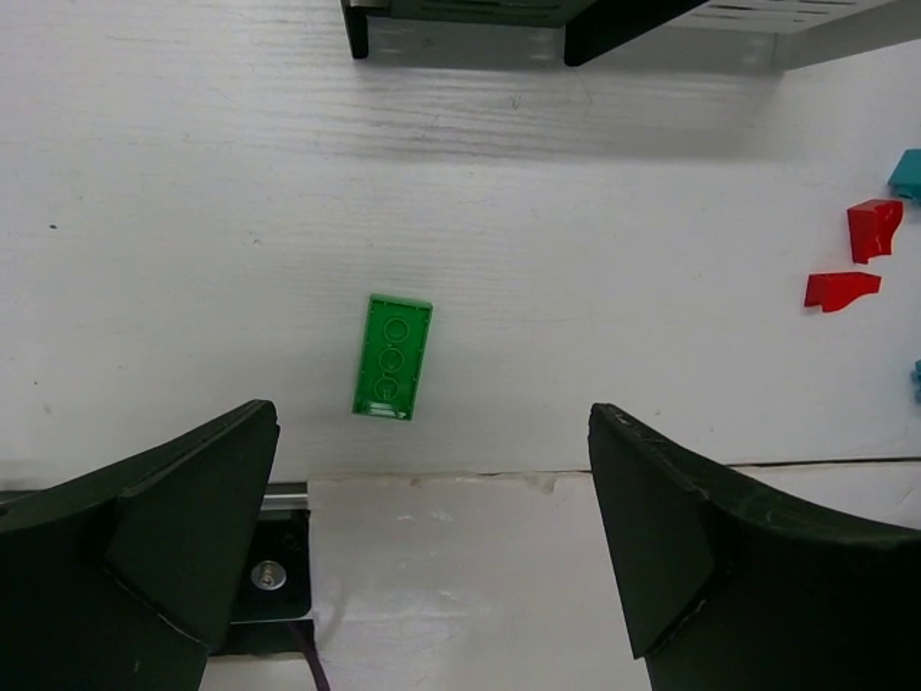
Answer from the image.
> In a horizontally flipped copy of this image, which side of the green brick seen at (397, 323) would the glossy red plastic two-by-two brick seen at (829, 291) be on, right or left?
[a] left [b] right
a
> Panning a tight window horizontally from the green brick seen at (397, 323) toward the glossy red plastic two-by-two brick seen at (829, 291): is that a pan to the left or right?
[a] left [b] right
b
